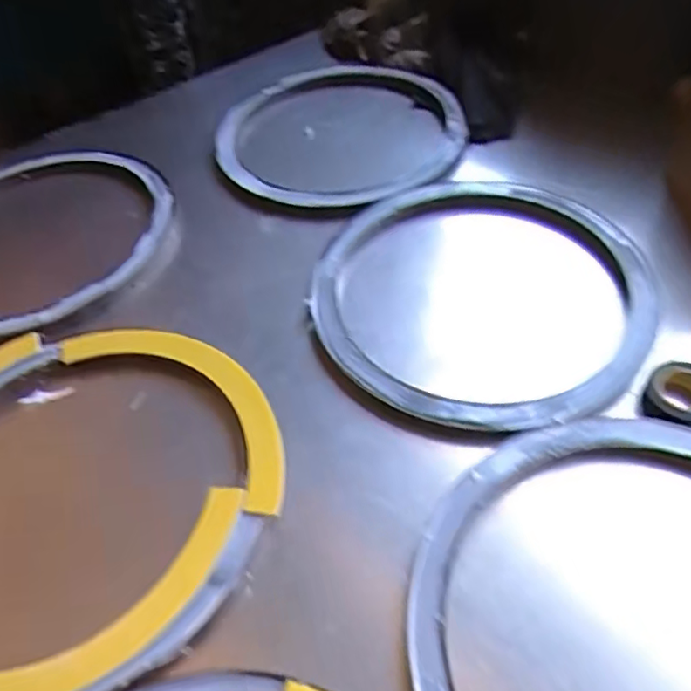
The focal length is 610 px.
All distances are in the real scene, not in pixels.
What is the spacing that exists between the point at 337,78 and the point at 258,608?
0.77 meters

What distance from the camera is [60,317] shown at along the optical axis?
0.64 m

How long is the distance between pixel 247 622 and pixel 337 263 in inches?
15.00

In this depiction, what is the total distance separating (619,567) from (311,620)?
23.9 cm

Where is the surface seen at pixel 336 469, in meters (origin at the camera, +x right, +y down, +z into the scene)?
(-0.008, 0.107, 0.523)

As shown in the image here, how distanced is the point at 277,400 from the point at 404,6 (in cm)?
86.5

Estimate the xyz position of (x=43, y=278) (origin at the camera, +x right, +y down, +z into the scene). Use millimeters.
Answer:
(-414, -91, 829)

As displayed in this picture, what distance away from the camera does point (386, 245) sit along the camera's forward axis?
2.248 feet

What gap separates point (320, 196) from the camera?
0.73 metres

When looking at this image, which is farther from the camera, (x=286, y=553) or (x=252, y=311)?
(x=252, y=311)

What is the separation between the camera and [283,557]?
0.47 metres

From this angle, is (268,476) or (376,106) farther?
(376,106)

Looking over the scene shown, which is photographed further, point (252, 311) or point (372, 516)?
point (252, 311)

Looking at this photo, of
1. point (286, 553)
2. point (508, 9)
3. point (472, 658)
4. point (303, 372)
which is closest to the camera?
point (472, 658)

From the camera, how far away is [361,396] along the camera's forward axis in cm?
55.2

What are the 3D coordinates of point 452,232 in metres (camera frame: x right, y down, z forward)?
(0.122, -0.129, 0.691)

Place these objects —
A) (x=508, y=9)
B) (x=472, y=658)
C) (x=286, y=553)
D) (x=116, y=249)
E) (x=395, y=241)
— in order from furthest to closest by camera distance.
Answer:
1. (x=508, y=9)
2. (x=116, y=249)
3. (x=395, y=241)
4. (x=286, y=553)
5. (x=472, y=658)

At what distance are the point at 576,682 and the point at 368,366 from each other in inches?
11.48

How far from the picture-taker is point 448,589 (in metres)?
0.43

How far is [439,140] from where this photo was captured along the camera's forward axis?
2.704ft

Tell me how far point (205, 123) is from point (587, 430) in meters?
0.65

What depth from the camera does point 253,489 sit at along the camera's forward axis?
19.19 inches

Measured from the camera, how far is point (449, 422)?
527 millimetres
